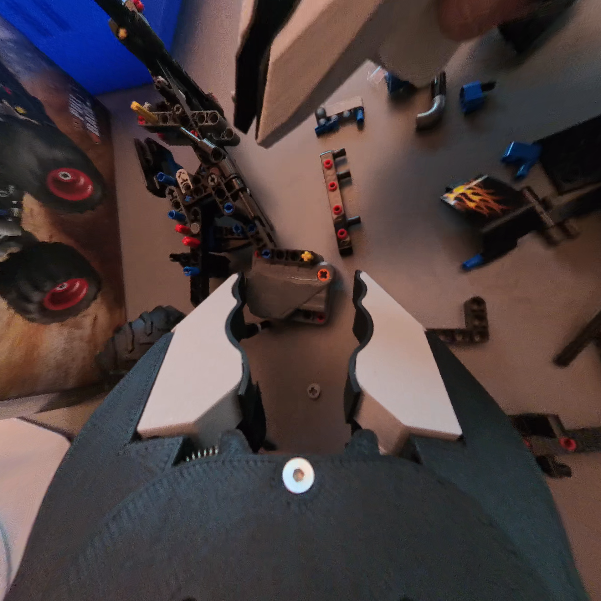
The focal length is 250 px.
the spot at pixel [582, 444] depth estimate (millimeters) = 105
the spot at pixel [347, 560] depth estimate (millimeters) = 39
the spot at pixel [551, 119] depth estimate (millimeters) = 135
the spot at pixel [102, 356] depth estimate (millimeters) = 126
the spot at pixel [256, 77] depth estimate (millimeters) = 84
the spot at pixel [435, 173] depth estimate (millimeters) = 148
